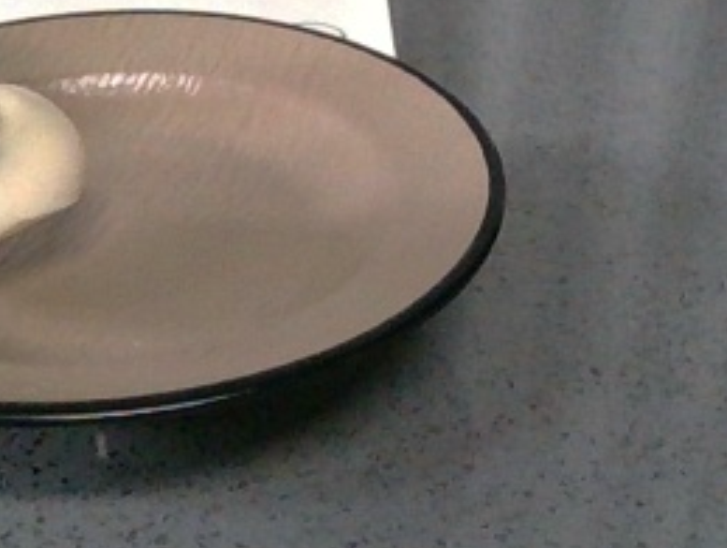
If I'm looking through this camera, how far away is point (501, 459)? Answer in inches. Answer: Around 11.4 in
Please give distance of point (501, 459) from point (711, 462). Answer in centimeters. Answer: Around 5.4 cm
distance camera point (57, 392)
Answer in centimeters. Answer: Around 23.4 cm
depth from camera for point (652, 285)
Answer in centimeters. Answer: Around 36.3 cm
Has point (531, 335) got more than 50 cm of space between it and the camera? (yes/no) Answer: No
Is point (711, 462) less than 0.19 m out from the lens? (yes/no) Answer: No
